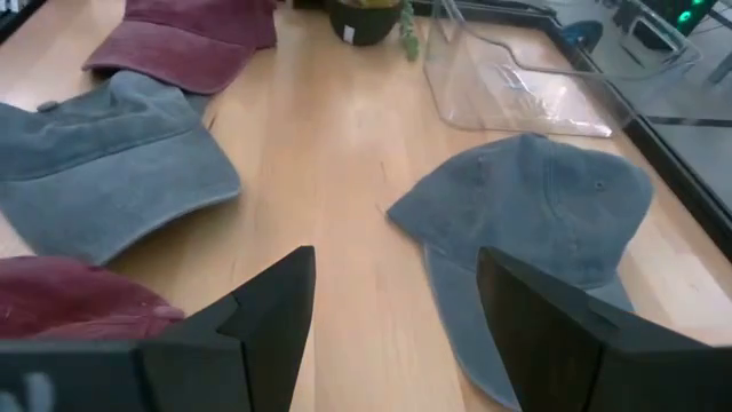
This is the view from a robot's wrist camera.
* **axial distance tip to the grey hat at column 116, row 165:** 15 centimetres
* **sideways alignment to the grey hat at column 116, row 165:** 18 centimetres left
* **pre-approach TCP alignment for the container at column 563, row 80:** 20 centimetres right / 4 centimetres up
* **forward reach from the gripper tips to the container at column 563, row 80:** 32 centimetres
